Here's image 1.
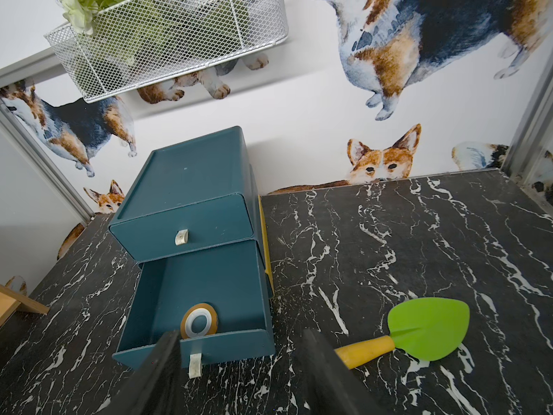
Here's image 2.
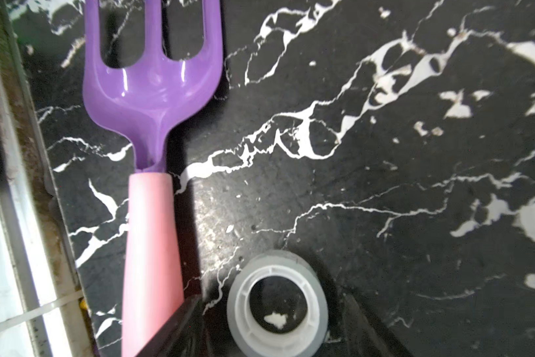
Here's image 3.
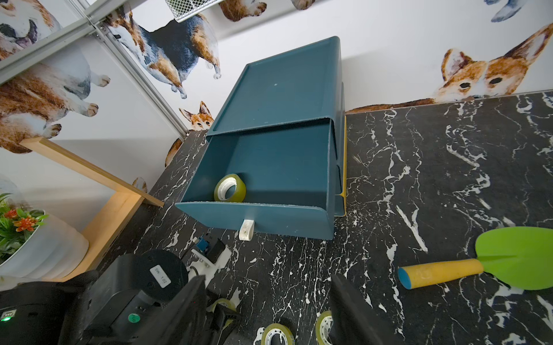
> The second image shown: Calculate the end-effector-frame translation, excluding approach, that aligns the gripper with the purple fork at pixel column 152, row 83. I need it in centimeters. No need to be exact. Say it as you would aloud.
Left: six centimetres, up: eight centimetres.
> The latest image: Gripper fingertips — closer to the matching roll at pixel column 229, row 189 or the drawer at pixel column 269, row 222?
The drawer.
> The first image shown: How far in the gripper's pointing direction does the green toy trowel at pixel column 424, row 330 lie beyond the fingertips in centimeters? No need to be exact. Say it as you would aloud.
Fifteen centimetres.
